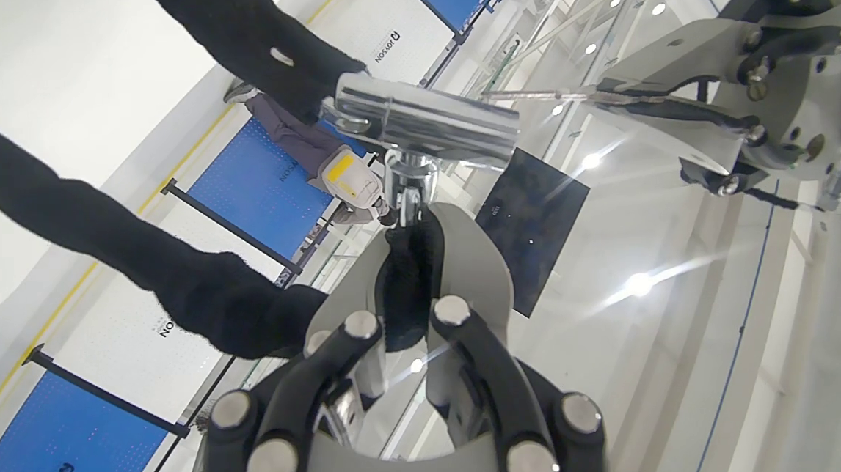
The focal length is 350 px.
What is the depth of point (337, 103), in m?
0.09
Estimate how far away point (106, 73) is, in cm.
29.8
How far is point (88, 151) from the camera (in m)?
0.35
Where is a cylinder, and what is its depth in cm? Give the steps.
Location: (434, 119)
Opposite edges: (328, 99), (515, 144)
Size in pixels = √((515 − 328)² + (144 − 99)²) = 192 px
True size ≈ 5.0 cm
Depth = focal length × true size ÷ size in pixels = 350 × 5.0 ÷ 192 = 9.1 cm
